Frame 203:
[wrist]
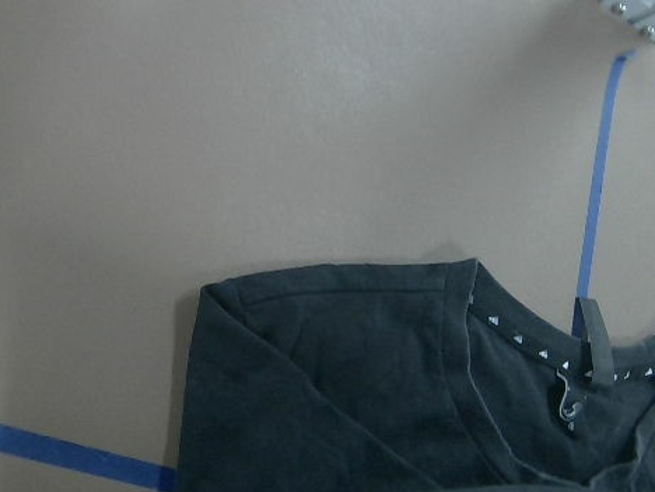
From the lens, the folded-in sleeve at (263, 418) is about 29cm away.
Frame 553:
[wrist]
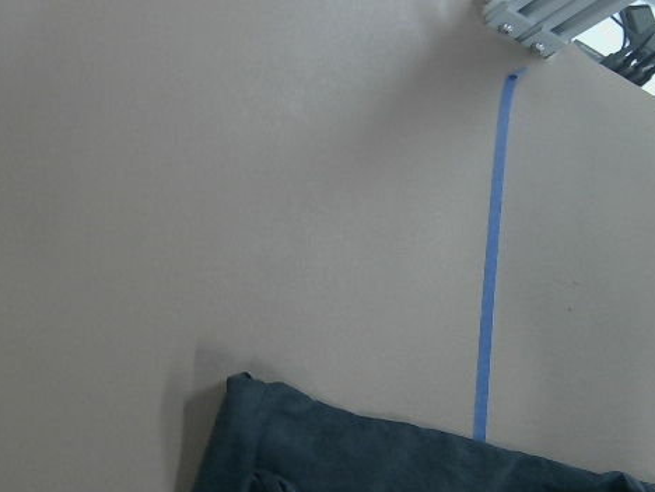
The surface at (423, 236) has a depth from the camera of 47cm.
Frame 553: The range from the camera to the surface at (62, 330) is 35cm.
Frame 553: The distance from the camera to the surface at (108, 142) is 39cm.
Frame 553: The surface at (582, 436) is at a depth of 47cm.
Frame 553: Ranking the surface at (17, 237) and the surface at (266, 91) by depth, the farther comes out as the surface at (266, 91).
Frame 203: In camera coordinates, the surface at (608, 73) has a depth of 47cm.
